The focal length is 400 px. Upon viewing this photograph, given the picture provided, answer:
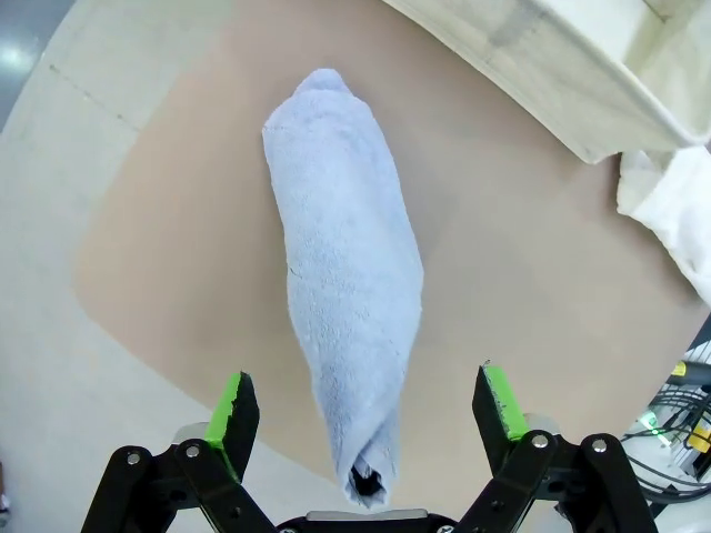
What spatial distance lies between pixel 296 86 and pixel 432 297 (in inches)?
8.06

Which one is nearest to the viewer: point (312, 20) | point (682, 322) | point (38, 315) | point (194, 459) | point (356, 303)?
point (194, 459)

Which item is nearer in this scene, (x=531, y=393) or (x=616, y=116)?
(x=616, y=116)

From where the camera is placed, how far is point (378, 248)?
210mm

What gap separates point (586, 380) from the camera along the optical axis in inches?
14.19

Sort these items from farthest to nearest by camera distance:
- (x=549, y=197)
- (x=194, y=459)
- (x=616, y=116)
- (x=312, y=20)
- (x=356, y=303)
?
1. (x=549, y=197)
2. (x=312, y=20)
3. (x=616, y=116)
4. (x=356, y=303)
5. (x=194, y=459)

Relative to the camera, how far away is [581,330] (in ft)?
1.139

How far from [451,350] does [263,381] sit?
0.169 metres

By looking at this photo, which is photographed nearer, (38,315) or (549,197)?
(549,197)

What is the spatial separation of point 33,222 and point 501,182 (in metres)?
1.513

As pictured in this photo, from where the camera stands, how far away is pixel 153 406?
1287 millimetres

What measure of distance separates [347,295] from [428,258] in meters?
0.156

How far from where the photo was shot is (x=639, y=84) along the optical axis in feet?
0.552

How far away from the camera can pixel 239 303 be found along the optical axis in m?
0.327

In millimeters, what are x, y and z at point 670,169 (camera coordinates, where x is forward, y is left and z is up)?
(241, -250, 81)

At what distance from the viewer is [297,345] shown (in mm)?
338

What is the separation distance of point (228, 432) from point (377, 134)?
0.224 m

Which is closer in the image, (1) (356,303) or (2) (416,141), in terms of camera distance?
(1) (356,303)

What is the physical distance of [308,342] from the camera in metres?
0.188

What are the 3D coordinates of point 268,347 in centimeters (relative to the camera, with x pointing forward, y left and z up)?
(33.7, 7.4, -6.5)

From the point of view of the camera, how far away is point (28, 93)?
1.006m

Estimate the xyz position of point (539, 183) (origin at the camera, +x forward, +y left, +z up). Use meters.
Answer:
(0.315, -0.158, 0.075)

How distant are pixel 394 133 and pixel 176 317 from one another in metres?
0.240
